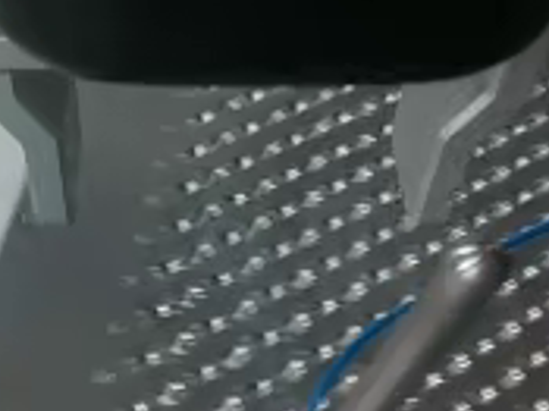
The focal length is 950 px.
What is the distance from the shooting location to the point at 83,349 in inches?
12.76

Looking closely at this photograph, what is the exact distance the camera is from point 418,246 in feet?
1.285

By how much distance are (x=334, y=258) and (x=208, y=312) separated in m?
0.059

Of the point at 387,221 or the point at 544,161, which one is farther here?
the point at 544,161

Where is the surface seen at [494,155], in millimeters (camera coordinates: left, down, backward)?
(-96, -23, -436)

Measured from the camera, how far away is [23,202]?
1.162 feet

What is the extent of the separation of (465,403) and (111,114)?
17.8 centimetres

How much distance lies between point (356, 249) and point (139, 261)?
3.49 inches

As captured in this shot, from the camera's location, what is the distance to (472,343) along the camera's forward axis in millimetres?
370

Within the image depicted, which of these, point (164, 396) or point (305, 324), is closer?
point (164, 396)

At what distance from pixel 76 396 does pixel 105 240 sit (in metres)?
0.065

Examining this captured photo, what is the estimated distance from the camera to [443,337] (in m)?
0.198

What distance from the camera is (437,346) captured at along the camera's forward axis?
0.202 meters

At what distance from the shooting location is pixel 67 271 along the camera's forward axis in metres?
0.341

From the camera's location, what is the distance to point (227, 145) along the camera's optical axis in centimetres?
39.9

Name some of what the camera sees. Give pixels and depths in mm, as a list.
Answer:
- thin upright post [415, 327]: 200 mm

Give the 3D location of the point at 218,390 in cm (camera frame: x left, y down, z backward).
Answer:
(1.9, 6.3, -32.9)

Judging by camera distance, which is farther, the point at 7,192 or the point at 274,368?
the point at 7,192
